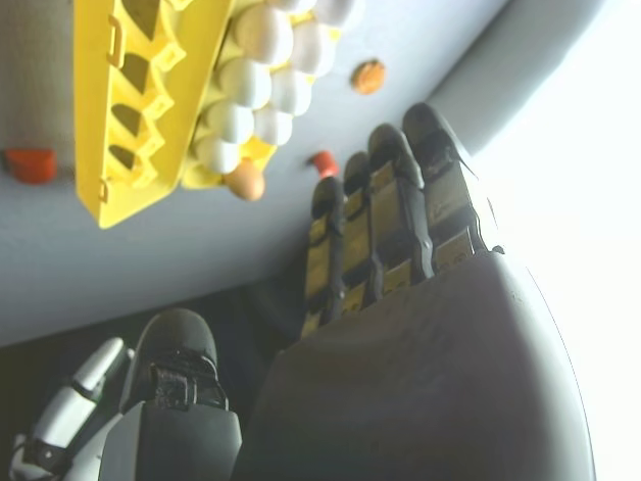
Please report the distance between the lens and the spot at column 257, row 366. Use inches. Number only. 36.3
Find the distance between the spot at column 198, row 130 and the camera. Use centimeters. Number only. 25.2
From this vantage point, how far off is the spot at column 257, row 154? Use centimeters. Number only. 30.4
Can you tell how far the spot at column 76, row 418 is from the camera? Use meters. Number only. 0.520
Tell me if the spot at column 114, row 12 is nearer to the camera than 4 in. no
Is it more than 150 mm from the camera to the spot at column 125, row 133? yes
